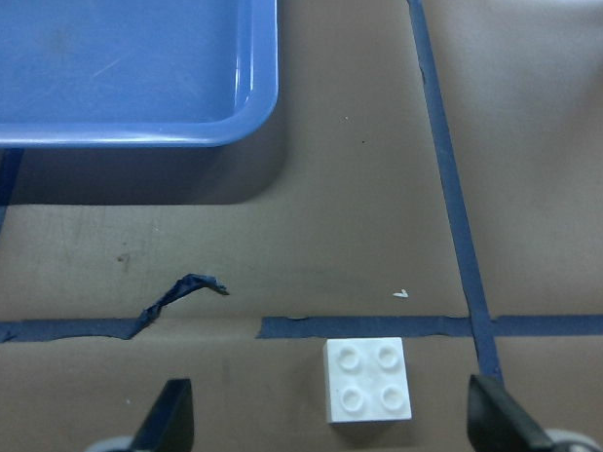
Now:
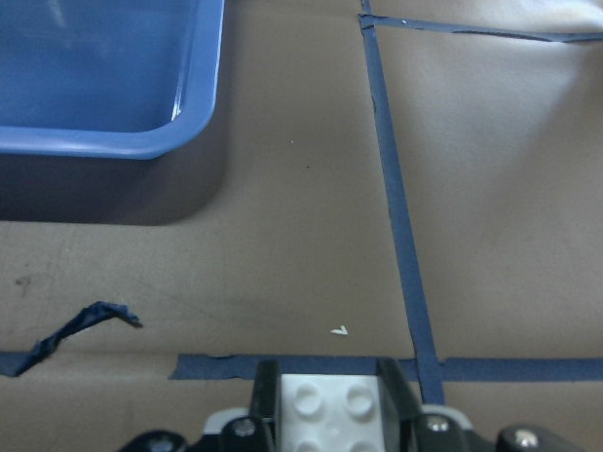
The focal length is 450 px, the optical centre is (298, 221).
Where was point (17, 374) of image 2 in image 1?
[129, 337]
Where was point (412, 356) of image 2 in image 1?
[467, 314]
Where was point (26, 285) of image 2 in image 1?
[127, 262]
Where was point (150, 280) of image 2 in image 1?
[231, 253]
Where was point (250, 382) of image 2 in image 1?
[325, 340]
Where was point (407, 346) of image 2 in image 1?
[462, 306]
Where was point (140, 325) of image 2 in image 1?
[227, 293]
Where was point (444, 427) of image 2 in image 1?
on the gripper
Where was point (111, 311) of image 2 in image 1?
[201, 281]
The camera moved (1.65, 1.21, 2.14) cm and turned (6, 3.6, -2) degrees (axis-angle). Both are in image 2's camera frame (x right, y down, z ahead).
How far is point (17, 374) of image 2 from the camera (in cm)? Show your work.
In image 1: (129, 337)
Lens distortion: small
With the camera's turn undone = (129, 337) rotated by (-6, -3.6, 2) degrees = (84, 386)
Parallax in x = 84 - 17 = 67 px
Pixels from centre = 84 - 298 = -214 px
Depth = (focal length · move right - pixels from centre · move ahead) / parallax = (450 · 1.65 - (-214) · 2.14) / 67 = (742.5 - (-457.96)) / 67 = 1200.46 / 67 = 17.9 cm
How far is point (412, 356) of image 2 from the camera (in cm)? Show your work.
In image 1: (467, 314)
Lens distortion: small
With the camera's turn undone = (467, 314) rotated by (-6, -3.6, 2) degrees = (435, 367)
Parallax in x = 435 - 412 = 23 px
Pixels from centre = 435 - 298 = 137 px
Depth = (focal length · move right - pixels from centre · move ahead) / parallax = (450 · 1.65 - 137 · 2.14) / 23 = (742.5 - 293.18) / 23 = 449.32 / 23 = 19.5 cm
